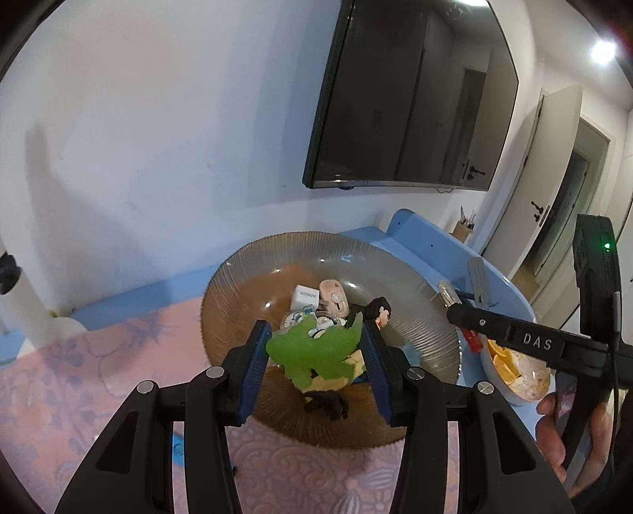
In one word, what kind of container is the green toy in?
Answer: Bowl
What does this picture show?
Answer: A black gripper reaches toward a green toy among small items in a round amber dish on a pink patterned surface, while a second, hand-held gripper is at the right and a screen hangs on the white wall behind.
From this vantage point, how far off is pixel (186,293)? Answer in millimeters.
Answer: 301 millimeters
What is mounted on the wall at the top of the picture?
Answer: A flat-screen TV
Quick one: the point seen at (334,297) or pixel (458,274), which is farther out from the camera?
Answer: Pixel (458,274)
